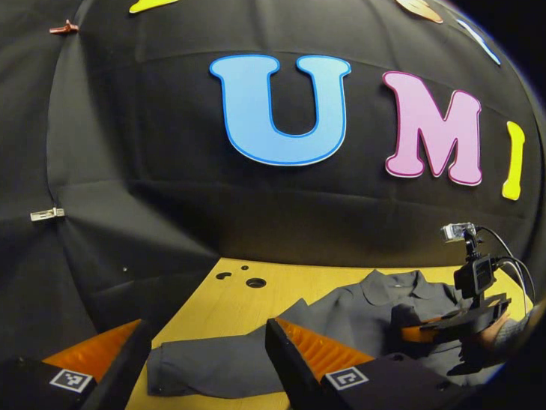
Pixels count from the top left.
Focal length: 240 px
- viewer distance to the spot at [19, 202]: 12 in
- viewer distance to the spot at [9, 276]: 10 in
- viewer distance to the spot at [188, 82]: 20 in
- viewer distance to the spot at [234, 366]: 12 in
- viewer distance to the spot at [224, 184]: 24 in
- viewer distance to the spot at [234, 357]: 13 in
